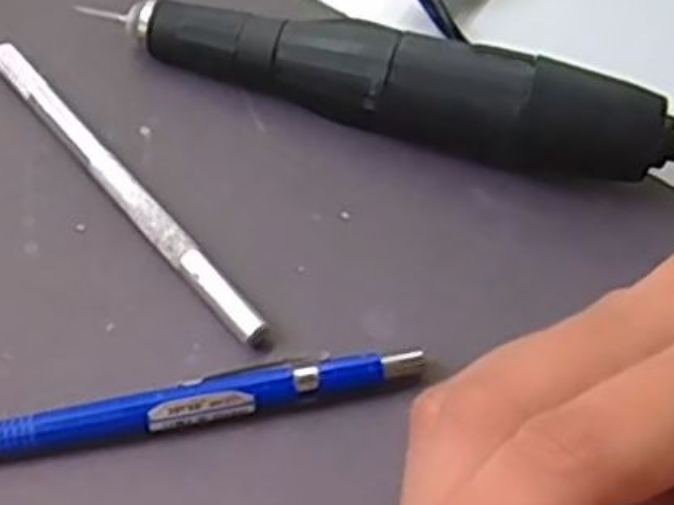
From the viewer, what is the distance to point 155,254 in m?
0.253

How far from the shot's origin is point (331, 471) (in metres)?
0.230

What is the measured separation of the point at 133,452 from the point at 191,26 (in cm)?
12.0

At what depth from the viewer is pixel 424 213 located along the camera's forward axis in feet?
0.901

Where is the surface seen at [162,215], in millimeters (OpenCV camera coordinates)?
(-45, -10, 253)

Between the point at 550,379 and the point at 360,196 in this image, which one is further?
the point at 360,196

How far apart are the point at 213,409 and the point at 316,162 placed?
0.083m

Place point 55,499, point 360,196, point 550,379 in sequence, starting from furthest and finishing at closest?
point 360,196 → point 55,499 → point 550,379

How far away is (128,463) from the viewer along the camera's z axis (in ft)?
0.740

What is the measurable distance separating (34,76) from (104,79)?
0.019 m

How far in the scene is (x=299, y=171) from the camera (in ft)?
0.903

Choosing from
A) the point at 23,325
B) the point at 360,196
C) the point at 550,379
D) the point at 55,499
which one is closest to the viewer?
the point at 550,379

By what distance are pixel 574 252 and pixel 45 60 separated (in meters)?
0.159

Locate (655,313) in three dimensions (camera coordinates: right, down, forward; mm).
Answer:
(54, 11, 171)

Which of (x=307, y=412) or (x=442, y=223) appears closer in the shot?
(x=307, y=412)

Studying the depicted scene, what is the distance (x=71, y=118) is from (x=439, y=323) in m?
0.114

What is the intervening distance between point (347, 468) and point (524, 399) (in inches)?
3.18

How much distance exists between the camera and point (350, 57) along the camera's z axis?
0.266 meters

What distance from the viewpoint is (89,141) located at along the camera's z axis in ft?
0.867

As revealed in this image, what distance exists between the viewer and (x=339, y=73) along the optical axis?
10.55 inches

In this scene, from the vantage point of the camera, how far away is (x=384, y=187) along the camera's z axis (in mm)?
277

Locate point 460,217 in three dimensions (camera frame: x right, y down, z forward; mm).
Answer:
(34, -10, 276)

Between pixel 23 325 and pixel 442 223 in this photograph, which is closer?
pixel 23 325
